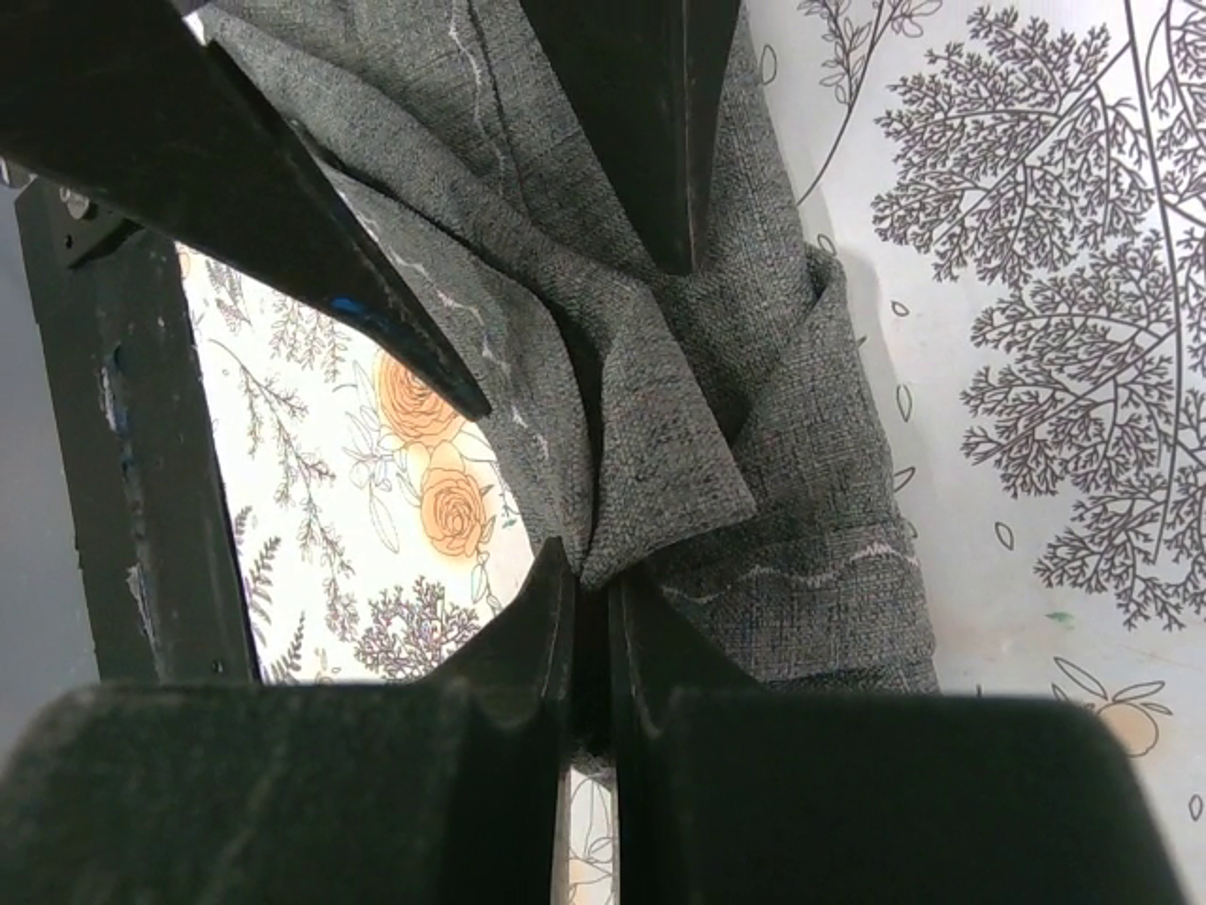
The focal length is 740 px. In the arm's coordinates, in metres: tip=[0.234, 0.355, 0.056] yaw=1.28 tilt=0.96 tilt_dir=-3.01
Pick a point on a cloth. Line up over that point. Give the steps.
Cloth: pixel (684, 425)
Where the gripper would land: (681, 534)
Offset right in the picture ≈ 0.026 m
Offset up in the picture ≈ 0.025 m
Picture right, in the arm's axes = (cos(yaw), sin(yaw)) = (cos(1.28), sin(1.28)) = (0.287, 0.958)
Picture up, in the arm's axes = (-sin(yaw), cos(yaw)) = (-0.958, 0.287)
Move = offset right × picture right + offset up × picture up = 0.026 × (0.287, 0.958) + 0.025 × (-0.958, 0.287) = (-0.016, 0.032) m
Target = tip + move = (0.234, 0.355) + (-0.016, 0.032) = (0.218, 0.387) m
Distance to move = √((-0.016)² + 0.032²) = 0.036 m
Lined up before the move (within 0.02 m)? 0.036 ≥ 0.02, so no
